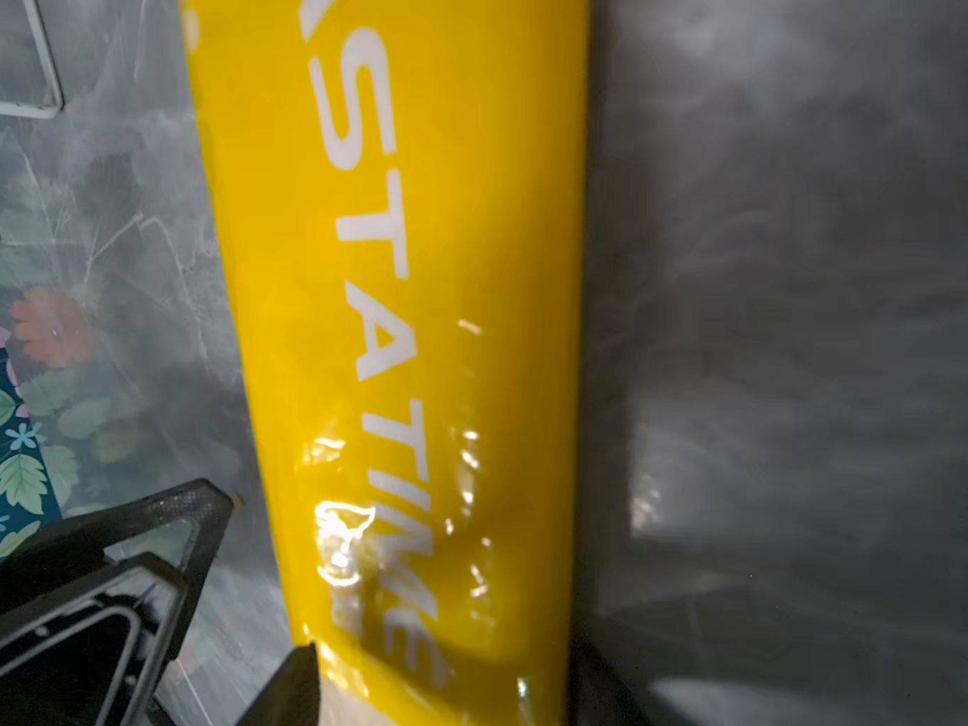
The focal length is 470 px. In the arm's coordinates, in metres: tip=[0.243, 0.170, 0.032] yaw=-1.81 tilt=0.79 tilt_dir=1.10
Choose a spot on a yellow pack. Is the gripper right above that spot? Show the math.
Yellow pack: pixel (391, 112)
Where the gripper would land: (434, 669)
Error right in the image ≈ -0.001 m
Error up in the image ≈ 0.091 m
Image right, in the arm's axes = (cos(yaw), sin(yaw)) = (cos(-1.81), sin(-1.81)) = (-0.237, -0.972)
Image up, in the arm's axes = (-sin(yaw), cos(yaw)) = (0.972, -0.237)
Move = error right × image right + error up × image up = -0.001 × (-0.237, -0.972) + 0.091 × (0.972, -0.237) = (0.089, -0.021) m
Goal = tip + move = (0.243, 0.170) + (0.089, -0.021) = (0.332, 0.149) m
Distance to move = √(0.089² + (-0.021)²) = 0.091 m
Lined up (within 0.02 m)? 0.091 ≥ 0.02, so no
